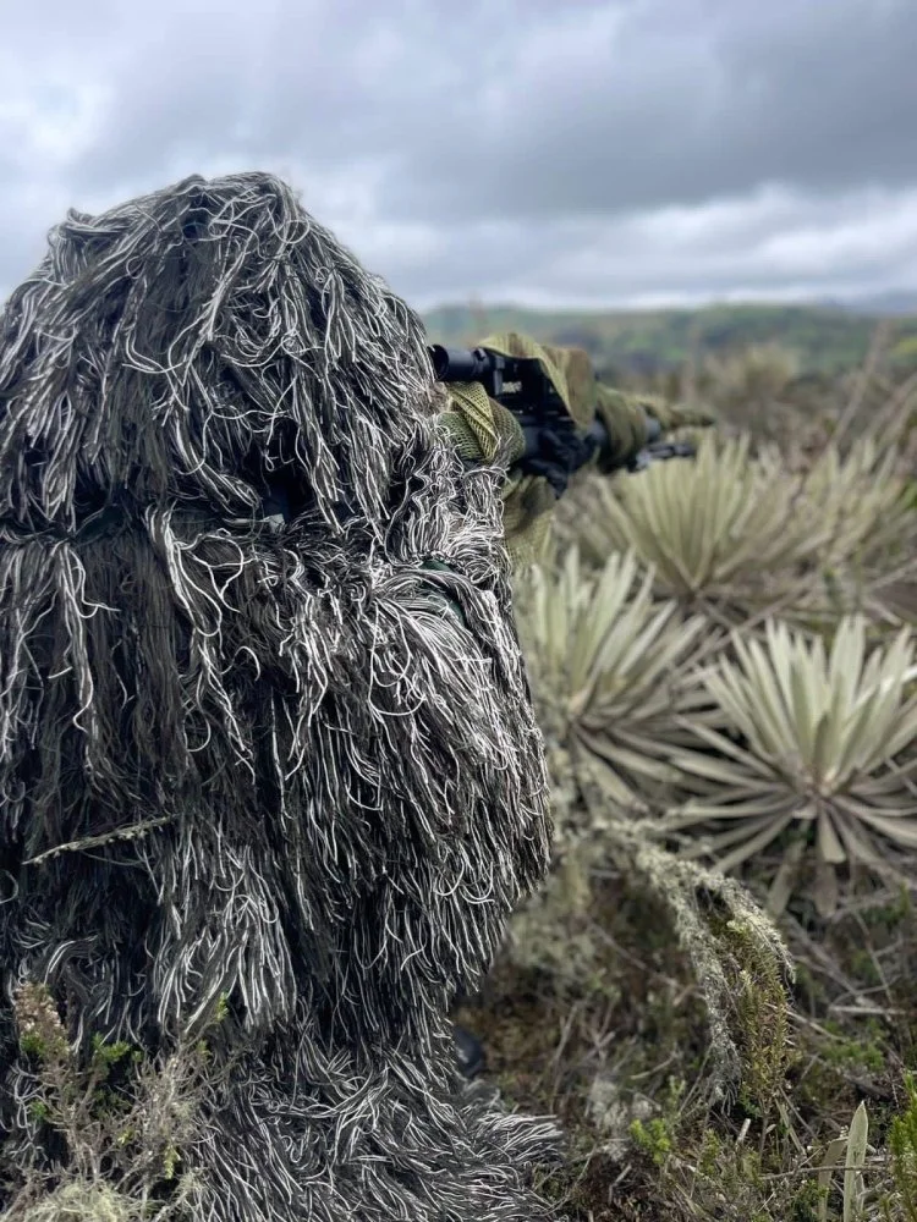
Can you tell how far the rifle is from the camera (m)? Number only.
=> 1.68
